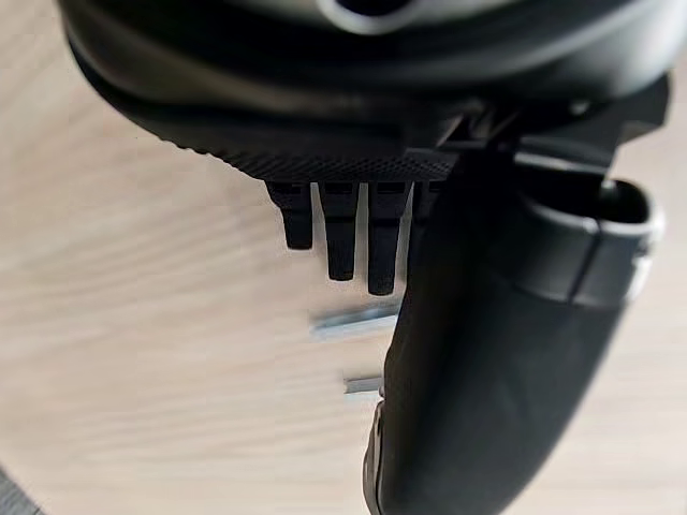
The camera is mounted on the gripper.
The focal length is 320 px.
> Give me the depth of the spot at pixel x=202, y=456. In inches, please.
~10.9 inches
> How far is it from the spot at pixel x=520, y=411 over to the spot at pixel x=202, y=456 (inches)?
~12.1 inches
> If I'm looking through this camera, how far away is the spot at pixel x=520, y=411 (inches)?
~2.0 inches
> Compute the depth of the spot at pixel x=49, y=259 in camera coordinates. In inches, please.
~8.3 inches
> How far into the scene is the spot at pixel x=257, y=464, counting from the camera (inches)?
~10.5 inches
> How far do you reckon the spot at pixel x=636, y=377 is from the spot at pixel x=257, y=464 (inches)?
~10.8 inches
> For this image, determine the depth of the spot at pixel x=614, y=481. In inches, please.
~8.4 inches
